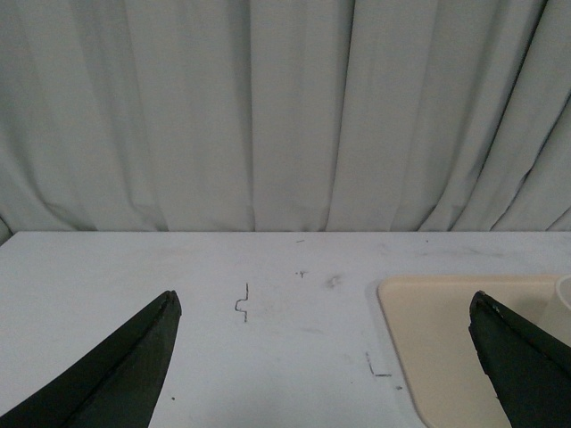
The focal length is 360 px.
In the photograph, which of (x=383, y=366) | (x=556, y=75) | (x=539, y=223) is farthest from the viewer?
(x=539, y=223)

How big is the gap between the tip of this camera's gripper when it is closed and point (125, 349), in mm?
51

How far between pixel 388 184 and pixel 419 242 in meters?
0.12

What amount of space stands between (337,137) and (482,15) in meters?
0.22

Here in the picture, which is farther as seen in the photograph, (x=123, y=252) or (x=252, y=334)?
(x=123, y=252)

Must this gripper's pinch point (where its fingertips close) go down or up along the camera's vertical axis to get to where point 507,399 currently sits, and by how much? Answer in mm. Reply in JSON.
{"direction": "down", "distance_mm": 23}

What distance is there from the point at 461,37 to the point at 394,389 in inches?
16.47

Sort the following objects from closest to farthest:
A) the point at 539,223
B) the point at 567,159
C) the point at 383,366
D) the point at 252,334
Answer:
the point at 383,366, the point at 252,334, the point at 567,159, the point at 539,223

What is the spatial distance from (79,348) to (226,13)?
16.27 inches

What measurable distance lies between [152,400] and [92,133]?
480 millimetres

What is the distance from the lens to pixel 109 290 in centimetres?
47.5

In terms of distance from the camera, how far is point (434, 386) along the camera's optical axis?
360mm

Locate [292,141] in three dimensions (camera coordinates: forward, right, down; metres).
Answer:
(0.489, 0.010, -0.107)

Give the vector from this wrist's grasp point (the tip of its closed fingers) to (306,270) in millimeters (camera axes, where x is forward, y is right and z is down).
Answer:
(418, 22, 53)

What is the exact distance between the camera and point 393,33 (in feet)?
1.36

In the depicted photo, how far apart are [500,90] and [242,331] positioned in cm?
45.6

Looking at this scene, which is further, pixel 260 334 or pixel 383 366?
pixel 260 334

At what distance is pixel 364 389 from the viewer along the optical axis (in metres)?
0.36

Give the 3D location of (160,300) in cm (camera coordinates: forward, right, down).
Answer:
(9.2, -3.2, 2.1)

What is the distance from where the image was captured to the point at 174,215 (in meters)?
0.57

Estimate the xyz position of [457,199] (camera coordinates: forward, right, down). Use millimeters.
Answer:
(569, 276, -32)

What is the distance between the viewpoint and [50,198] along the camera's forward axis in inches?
21.67

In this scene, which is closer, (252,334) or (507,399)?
(507,399)

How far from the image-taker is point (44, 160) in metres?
0.51

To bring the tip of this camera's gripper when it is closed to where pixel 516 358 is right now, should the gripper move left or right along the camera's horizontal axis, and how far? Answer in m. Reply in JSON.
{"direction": "right", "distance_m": 0.045}

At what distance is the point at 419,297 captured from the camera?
1.552 ft

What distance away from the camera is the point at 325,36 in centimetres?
41.5
